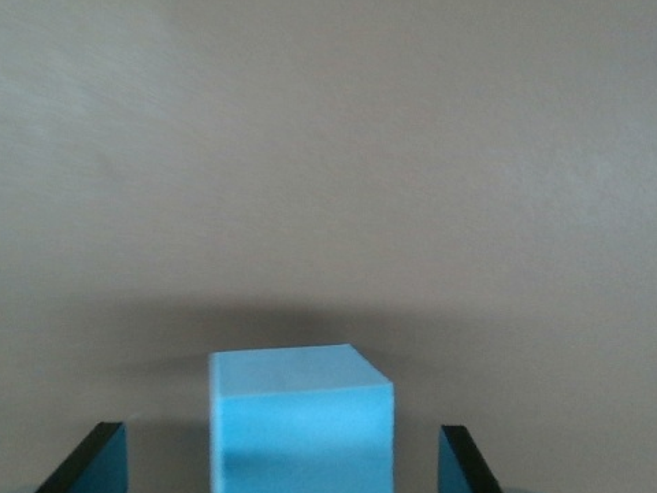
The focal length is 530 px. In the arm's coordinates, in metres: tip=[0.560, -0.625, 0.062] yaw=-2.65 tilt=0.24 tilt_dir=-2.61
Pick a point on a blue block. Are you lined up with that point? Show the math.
Blue block: pixel (300, 448)
Where the gripper would land: (284, 435)
Error right in the image ≈ 0.004 m
Error up in the image ≈ -0.003 m
Image right, in the arm's axes = (cos(yaw), sin(yaw)) = (cos(-2.65), sin(-2.65)) = (-0.882, -0.472)
Image up, in the arm's axes = (-sin(yaw), cos(yaw)) = (0.472, -0.882)
Move = error right * image right + error up * image up = 0.004 * (-0.882, -0.472) + (-0.003) * (0.472, -0.882) = (-0.005, 0.001) m
Goal = tip + move = (0.560, -0.625) + (-0.005, 0.001) = (0.555, -0.624) m
Distance to move = sqrt((-0.005)^2 + 0.001^2) = 0.005 m
Lined up (within 0.02 m)? 0.005 < 0.02, so yes
